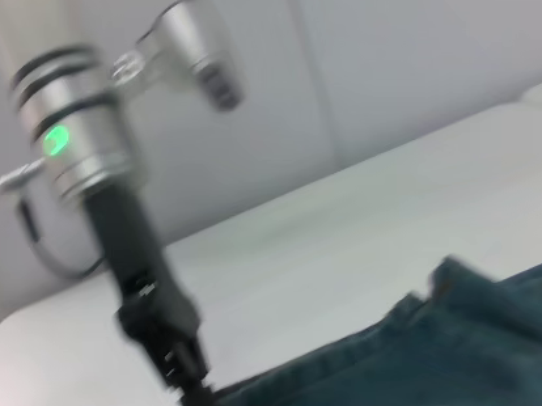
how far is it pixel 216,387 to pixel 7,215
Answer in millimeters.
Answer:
369 mm
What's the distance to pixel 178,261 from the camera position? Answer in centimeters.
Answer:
78.9 cm
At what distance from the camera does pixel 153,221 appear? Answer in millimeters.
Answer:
860 mm
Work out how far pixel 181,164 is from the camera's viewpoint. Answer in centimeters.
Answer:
84.5 cm
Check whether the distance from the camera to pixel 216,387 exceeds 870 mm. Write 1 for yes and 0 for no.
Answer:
0
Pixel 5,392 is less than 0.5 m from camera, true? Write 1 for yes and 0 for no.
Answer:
0
